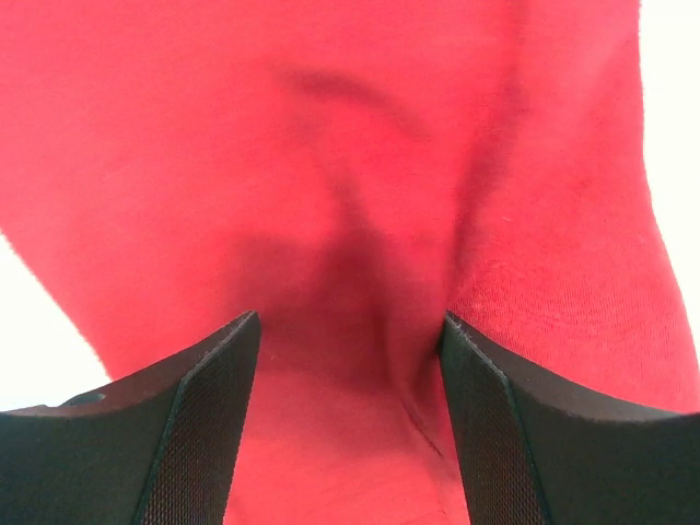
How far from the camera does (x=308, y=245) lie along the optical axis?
0.458 ft

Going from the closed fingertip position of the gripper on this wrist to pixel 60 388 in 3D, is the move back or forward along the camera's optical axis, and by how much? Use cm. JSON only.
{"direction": "forward", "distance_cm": 3.4}

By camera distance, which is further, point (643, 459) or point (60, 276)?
point (60, 276)

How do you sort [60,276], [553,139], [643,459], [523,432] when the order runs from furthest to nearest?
[60,276]
[553,139]
[523,432]
[643,459]

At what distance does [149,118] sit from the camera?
13.5 cm

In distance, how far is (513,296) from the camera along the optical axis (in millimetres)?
134

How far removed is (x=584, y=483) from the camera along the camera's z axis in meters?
0.058

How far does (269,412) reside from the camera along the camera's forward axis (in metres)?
0.160

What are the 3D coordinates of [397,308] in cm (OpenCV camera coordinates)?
(1.5, 1.3, 13.9)

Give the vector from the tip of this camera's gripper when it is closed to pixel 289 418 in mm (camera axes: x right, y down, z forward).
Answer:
(-21, 37, 11)

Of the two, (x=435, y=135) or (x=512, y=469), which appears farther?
(x=435, y=135)

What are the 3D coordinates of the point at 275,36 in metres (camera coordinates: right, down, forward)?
(-0.021, -0.065, 0.120)

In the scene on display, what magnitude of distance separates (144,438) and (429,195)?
9.7 centimetres

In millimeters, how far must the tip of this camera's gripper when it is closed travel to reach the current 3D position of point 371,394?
29

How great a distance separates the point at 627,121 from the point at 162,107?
5.48 inches

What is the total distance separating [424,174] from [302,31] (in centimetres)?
5.3

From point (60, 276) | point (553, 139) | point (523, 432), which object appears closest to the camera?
point (523, 432)

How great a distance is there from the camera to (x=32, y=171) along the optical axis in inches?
5.63

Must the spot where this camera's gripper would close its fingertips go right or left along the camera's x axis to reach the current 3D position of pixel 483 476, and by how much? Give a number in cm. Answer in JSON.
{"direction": "right", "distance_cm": 3.2}

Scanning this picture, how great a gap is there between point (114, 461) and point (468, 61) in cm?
12.1

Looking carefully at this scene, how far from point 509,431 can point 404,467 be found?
91mm

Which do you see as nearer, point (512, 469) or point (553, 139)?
point (512, 469)

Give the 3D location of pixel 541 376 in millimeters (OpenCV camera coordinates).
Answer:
(40, 23, 88)

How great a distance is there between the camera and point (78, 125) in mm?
138

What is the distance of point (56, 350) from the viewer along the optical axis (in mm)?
177

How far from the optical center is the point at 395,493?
6.55 inches

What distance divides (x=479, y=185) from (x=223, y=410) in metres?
0.096
